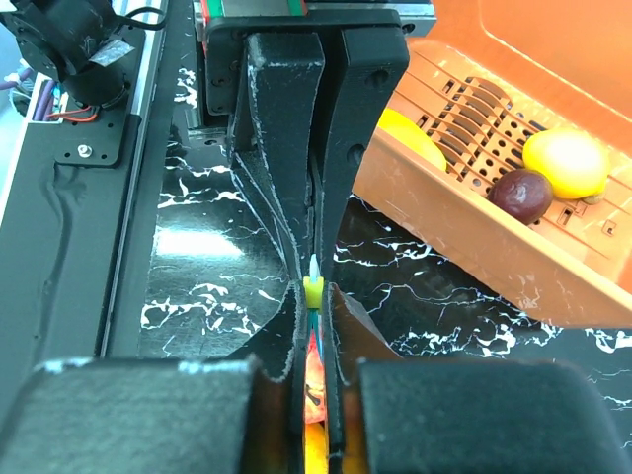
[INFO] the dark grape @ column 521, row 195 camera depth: 0.379 meters
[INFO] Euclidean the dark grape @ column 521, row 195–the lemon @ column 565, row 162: 0.063 meters
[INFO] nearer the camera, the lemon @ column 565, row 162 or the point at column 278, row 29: the point at column 278, row 29
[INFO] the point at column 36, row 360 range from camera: 0.373 meters
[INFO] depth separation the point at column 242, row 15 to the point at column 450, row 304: 0.313 meters
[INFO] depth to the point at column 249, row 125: 0.155 meters
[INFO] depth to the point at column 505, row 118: 0.463 meters
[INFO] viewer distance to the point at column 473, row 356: 0.404 meters
